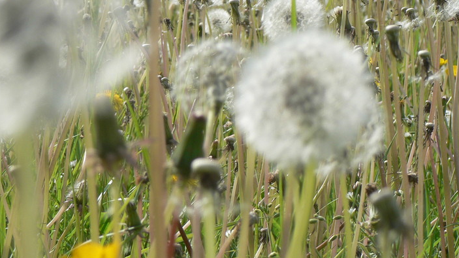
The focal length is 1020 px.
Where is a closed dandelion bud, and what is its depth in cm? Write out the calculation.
Location: (108, 136)
Endpoints: (99, 96), (115, 170)
Apparent span = √((115 − 99)² + (170 − 96)²) = 76 px
True span ≈ 2.6 cm
Distance = focal length × true span / apparent span = 1020 × 2.6 / 76 = 34.9 cm
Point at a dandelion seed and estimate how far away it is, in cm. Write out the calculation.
Location: (309, 104)
Endpoints: (245, 70), (380, 140)
Apparent span = √((380 − 245)² + (140 − 70)²) = 152 px
True span ≈ 5.4 cm
Distance = focal length × true span / apparent span = 1020 × 5.4 / 152 = 36.2 cm
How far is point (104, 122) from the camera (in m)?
0.36
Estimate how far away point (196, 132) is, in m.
0.38
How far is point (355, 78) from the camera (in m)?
0.36
